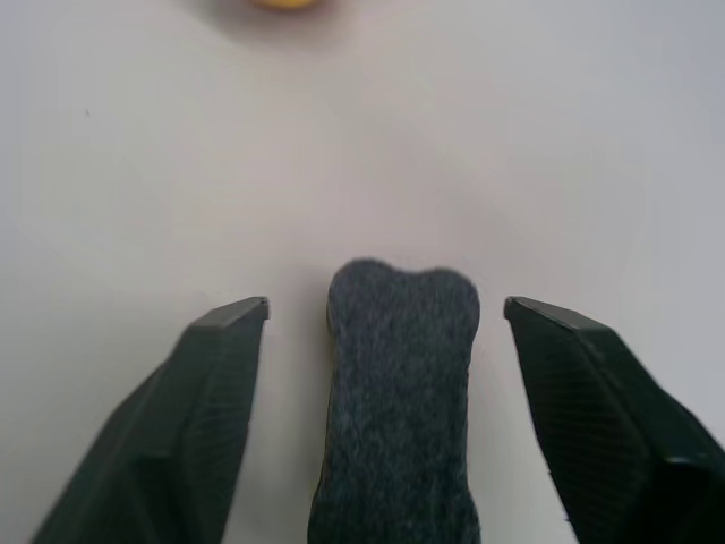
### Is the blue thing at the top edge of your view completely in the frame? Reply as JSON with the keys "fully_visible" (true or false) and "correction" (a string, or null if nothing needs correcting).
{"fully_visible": false, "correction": "The thing at the top edge is yellow, not blue."}

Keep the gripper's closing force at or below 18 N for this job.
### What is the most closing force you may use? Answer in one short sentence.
I may use at most 18 N of closing force.

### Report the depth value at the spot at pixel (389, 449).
Roughly 8.7 cm from the viewpoint.

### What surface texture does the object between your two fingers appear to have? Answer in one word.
Fuzzy

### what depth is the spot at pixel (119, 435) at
That's 6.0 cm.

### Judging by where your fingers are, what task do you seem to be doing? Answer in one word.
Grasping

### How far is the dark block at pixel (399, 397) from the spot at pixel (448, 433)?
About 1.2 cm apart.

